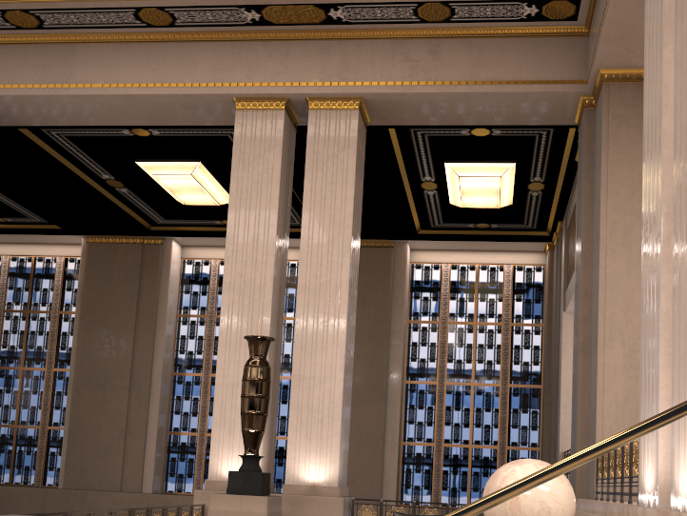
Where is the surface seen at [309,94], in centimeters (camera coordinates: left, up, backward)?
(45, 219, -1189)

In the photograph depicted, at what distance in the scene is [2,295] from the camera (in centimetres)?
2021

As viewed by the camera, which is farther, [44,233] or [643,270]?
[44,233]

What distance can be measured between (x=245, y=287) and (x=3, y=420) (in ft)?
35.5

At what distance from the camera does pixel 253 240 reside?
11599 millimetres

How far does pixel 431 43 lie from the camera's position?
38.5 feet

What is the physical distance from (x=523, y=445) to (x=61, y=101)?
10964 mm

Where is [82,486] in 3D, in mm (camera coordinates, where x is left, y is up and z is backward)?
(5665, -4943, -17992)

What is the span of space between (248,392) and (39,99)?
19.2 ft

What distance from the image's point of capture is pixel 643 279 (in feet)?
19.1

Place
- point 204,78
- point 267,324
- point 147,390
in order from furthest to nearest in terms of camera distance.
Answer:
point 147,390
point 204,78
point 267,324

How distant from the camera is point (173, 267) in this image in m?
19.3

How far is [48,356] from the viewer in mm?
19619

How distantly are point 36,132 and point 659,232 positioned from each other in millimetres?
11498

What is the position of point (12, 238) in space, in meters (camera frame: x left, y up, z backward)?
(7.63, 0.40, -20.15)

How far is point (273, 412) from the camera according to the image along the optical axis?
11.4 metres

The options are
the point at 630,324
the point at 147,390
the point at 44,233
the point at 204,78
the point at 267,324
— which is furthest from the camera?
the point at 44,233

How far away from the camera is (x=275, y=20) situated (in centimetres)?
1187

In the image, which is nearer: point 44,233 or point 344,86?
point 344,86

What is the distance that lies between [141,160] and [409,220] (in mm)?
5184

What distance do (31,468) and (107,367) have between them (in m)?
3.04

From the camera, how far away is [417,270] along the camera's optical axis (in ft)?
61.4

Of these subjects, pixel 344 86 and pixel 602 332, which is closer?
pixel 602 332
